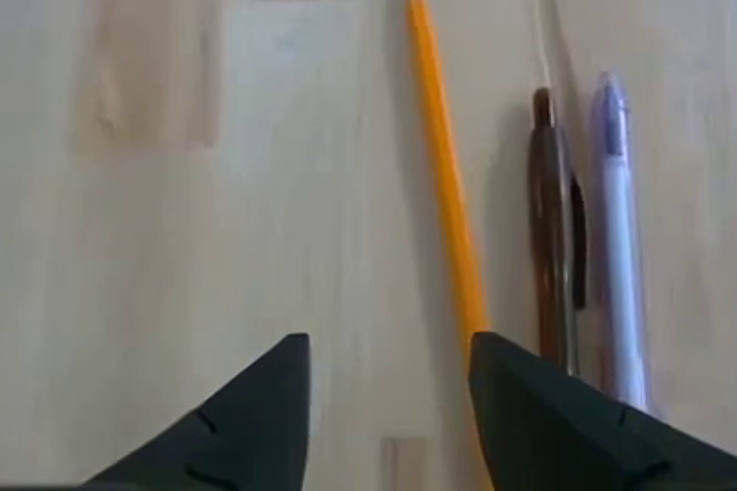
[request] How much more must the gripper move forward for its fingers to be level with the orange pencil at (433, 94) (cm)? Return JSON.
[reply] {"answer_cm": 7.3}
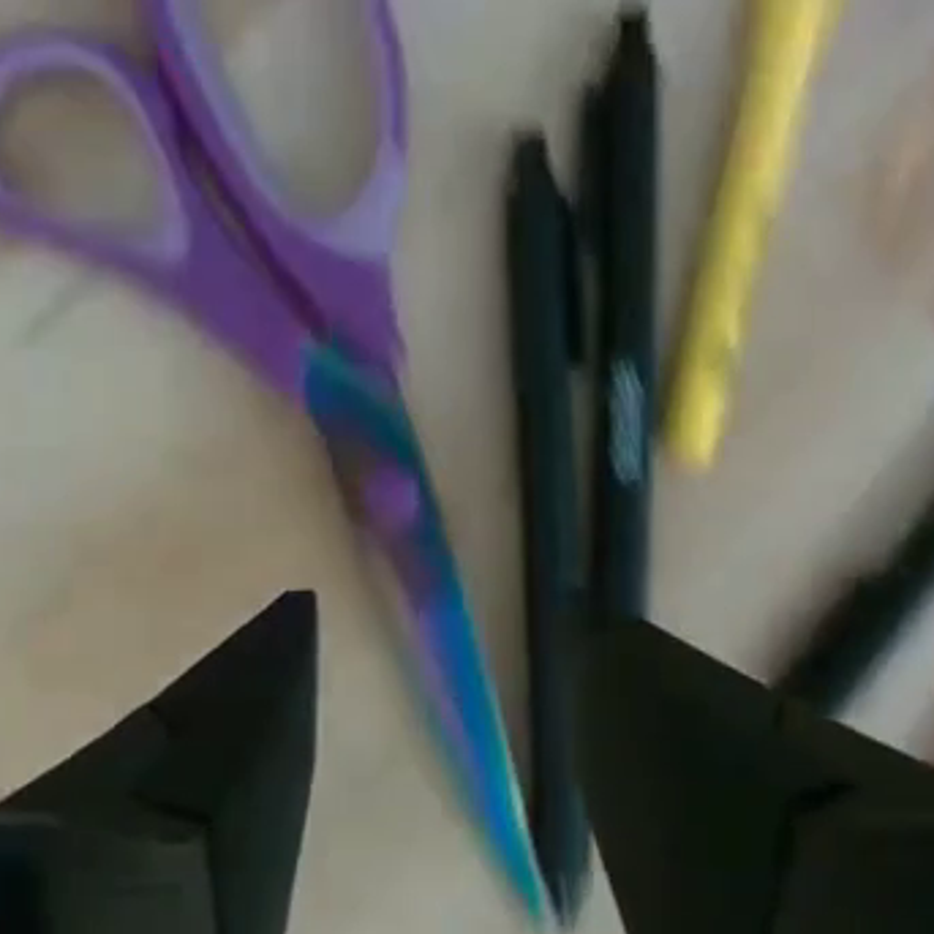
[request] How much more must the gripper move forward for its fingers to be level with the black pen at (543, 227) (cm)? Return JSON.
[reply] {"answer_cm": 6.5}
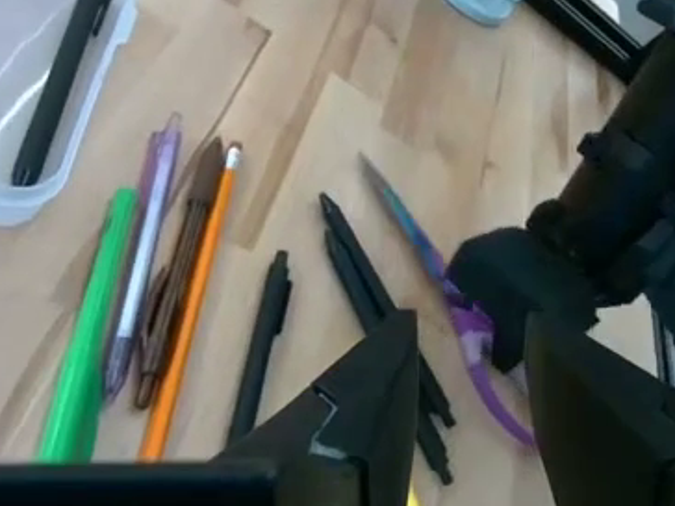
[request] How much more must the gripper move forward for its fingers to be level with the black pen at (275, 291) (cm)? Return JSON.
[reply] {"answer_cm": 19.1}
